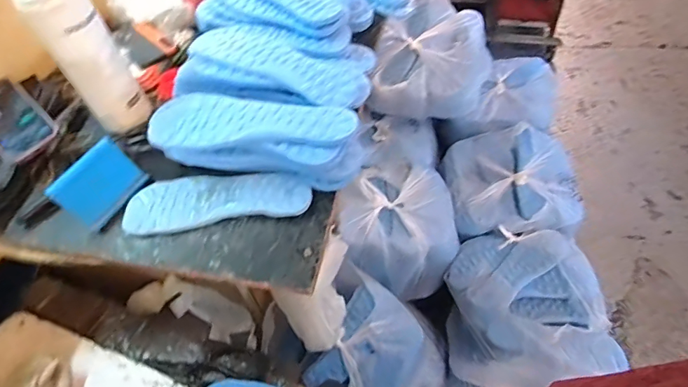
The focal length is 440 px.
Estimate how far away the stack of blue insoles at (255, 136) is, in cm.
56.6
